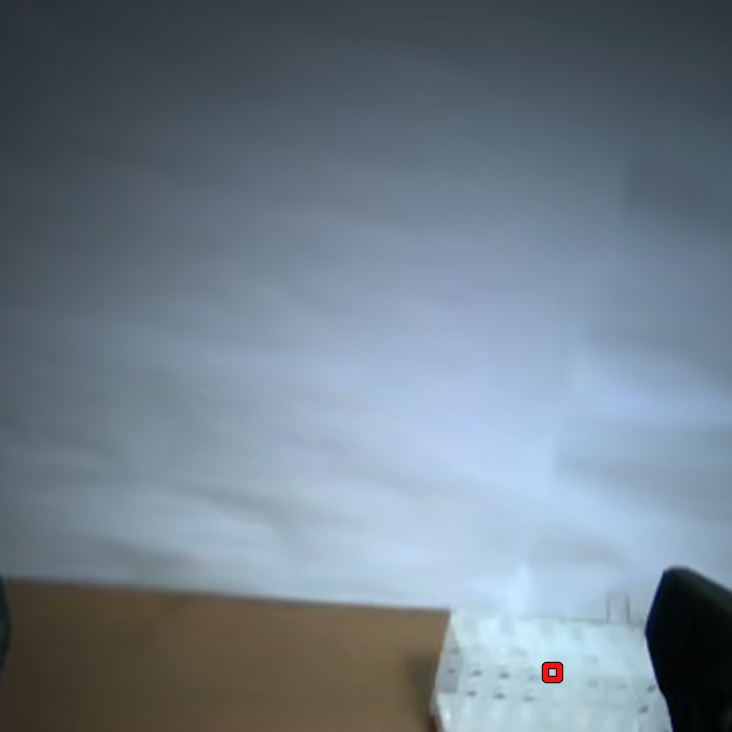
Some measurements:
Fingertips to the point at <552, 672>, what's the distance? 45 centimetres.
